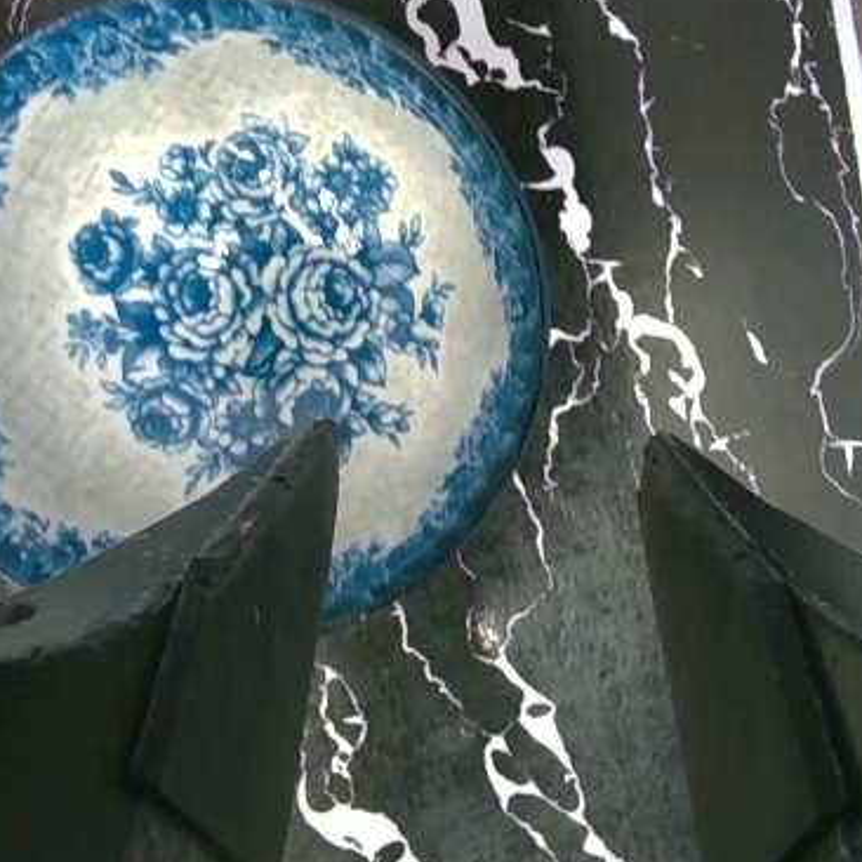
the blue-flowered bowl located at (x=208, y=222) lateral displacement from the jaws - Left: 61 millimeters
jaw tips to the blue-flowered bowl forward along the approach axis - 69 millimeters
